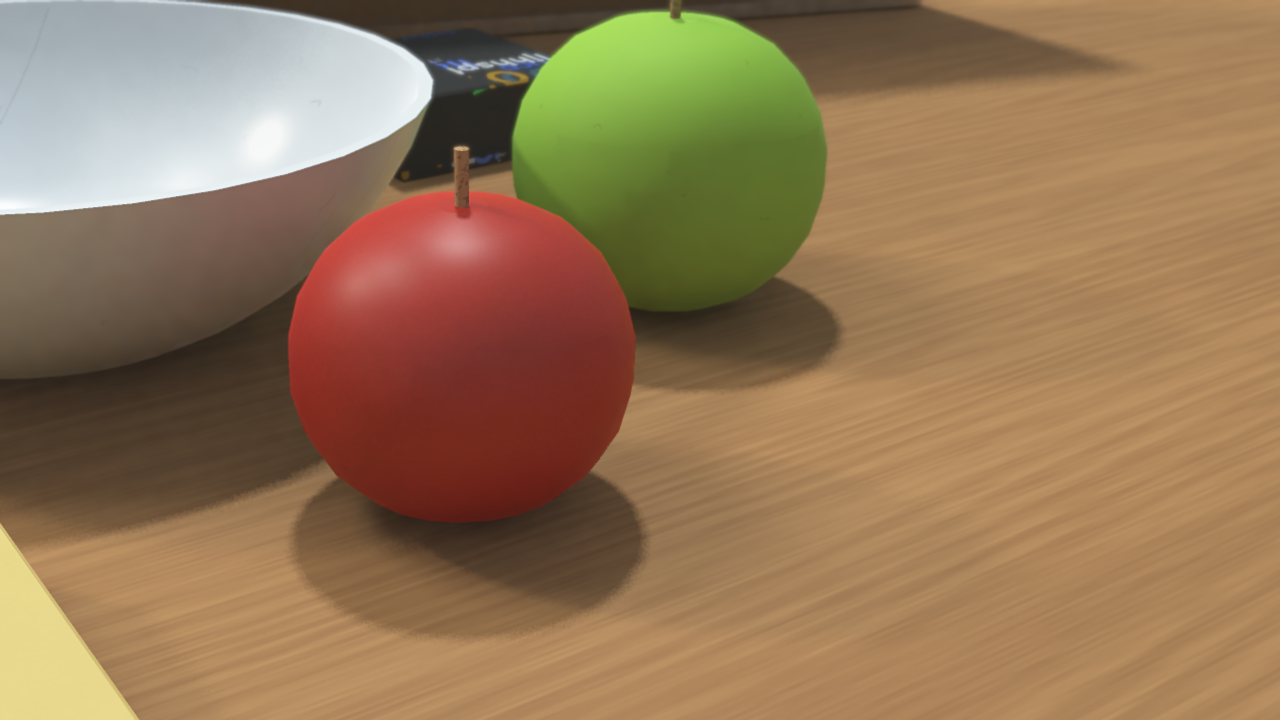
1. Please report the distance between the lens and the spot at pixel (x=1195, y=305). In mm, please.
roughly 420 mm
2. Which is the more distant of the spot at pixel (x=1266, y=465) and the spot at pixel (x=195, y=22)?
the spot at pixel (x=195, y=22)
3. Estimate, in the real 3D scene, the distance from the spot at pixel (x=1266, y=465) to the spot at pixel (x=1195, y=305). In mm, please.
roughly 87 mm
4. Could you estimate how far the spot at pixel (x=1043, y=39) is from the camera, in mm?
roughly 680 mm
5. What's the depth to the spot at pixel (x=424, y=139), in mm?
roughly 486 mm
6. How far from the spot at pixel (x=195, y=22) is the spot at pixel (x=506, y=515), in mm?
roughly 213 mm
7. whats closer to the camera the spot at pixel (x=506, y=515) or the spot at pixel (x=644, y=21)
the spot at pixel (x=506, y=515)
